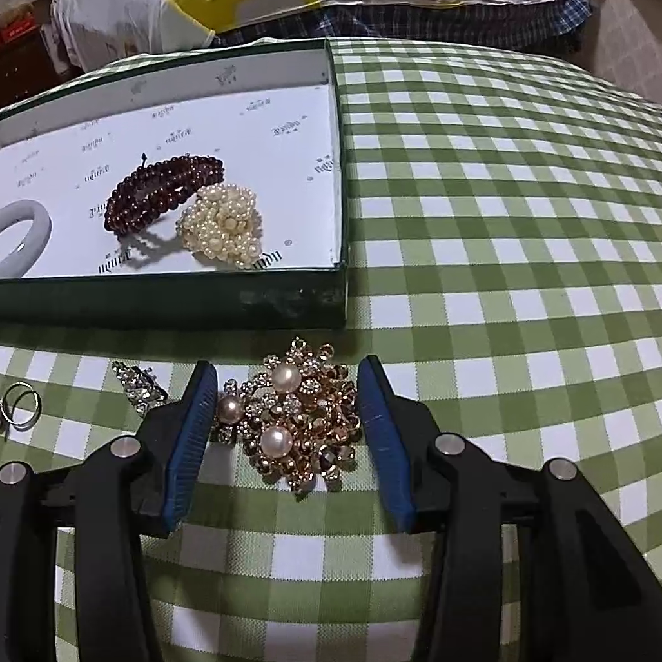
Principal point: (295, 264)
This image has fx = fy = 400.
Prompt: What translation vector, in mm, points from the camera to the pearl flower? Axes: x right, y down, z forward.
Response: (-26, -19, 154)

